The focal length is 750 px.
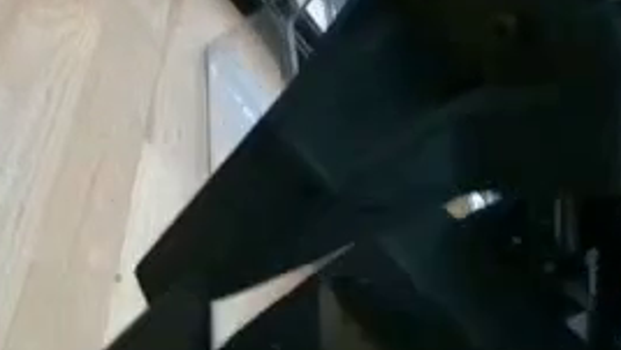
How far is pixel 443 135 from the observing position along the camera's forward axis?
12.3cm

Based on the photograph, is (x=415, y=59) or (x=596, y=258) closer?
(x=415, y=59)

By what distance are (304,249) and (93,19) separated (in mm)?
312

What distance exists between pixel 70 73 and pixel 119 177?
0.058 meters

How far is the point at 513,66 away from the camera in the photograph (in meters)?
0.125

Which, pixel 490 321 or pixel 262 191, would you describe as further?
pixel 490 321

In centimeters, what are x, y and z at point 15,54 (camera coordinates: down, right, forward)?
(-5.6, -13.6, 32.8)

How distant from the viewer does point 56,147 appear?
330 mm

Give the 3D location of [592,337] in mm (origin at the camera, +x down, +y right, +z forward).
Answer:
(35, 60, 173)

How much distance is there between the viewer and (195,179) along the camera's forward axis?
43.1 centimetres

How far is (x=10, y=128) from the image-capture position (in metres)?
0.308

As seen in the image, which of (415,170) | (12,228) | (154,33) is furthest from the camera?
(154,33)

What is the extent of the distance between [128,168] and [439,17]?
0.270 meters

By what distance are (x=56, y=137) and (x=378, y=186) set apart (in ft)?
0.806

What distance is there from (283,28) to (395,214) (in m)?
0.355

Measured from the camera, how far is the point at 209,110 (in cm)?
47.6

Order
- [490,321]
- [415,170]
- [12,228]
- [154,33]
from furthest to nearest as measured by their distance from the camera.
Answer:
[154,33], [12,228], [490,321], [415,170]

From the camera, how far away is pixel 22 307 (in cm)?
27.7

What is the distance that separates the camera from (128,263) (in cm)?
34.6

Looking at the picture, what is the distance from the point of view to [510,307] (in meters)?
0.161

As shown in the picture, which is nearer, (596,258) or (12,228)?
(596,258)

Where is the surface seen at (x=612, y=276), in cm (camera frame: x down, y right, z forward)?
(2.1, 6.0, 16.3)
